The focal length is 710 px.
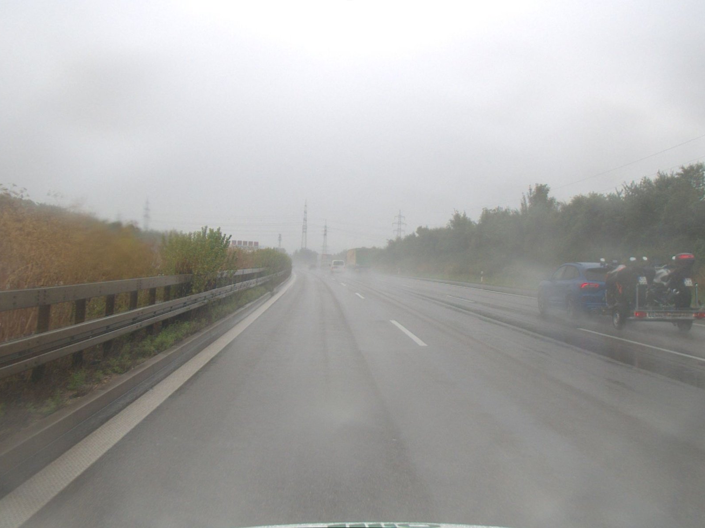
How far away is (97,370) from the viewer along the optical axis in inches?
352

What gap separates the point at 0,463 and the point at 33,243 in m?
3.21

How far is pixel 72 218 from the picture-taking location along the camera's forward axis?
28.7 ft

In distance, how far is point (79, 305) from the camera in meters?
9.36

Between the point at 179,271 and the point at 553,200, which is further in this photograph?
the point at 553,200

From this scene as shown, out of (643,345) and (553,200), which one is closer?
(643,345)

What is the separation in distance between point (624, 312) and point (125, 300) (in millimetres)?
11719

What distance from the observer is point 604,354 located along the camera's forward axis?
1879cm

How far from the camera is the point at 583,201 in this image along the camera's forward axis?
5797cm

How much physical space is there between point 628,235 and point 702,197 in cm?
825

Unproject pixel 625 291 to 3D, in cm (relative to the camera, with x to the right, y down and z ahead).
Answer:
(712, 67, 1858)

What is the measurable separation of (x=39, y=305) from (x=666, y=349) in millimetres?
12838

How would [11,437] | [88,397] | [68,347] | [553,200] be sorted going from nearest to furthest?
[11,437] < [88,397] < [68,347] < [553,200]

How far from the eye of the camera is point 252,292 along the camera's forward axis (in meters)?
26.3

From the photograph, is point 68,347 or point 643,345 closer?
point 68,347

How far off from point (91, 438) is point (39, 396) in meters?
1.64

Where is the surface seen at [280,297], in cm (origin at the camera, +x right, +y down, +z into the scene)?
(-312, 139, 3061)

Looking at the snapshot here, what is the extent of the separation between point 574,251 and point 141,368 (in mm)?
48967

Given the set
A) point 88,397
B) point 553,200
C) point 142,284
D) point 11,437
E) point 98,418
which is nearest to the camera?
point 11,437

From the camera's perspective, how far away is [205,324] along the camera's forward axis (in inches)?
608

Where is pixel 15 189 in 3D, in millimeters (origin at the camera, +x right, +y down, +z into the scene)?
(-3869, -812, 8126)

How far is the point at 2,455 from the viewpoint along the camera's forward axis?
203 inches

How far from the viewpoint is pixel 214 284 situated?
17.8m
